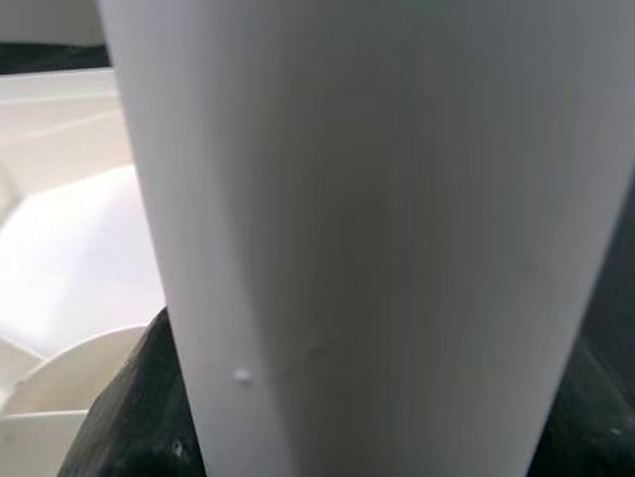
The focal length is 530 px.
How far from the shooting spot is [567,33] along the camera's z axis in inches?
1.85

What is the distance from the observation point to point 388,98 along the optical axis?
47 millimetres

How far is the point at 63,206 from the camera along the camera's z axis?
0.952ft

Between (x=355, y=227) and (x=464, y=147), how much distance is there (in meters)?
0.013

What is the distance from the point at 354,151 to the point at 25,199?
0.301 m

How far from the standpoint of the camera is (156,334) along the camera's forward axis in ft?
0.220

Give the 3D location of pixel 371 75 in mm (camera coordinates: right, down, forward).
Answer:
(5, -14, 46)

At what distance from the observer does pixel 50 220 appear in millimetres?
279

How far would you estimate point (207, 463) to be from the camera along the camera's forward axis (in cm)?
6.1

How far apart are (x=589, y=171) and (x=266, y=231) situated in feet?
0.110

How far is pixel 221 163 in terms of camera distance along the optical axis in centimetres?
5.1

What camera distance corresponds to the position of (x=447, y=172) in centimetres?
5.1

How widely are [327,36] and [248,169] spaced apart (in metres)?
0.014

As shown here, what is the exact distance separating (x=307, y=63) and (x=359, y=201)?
0.045 ft

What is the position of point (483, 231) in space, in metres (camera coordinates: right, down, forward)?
(0.017, -0.001, 0.054)

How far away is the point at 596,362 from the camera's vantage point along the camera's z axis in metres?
0.065

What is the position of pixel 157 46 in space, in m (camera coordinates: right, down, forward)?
(-0.015, -0.018, 0.048)
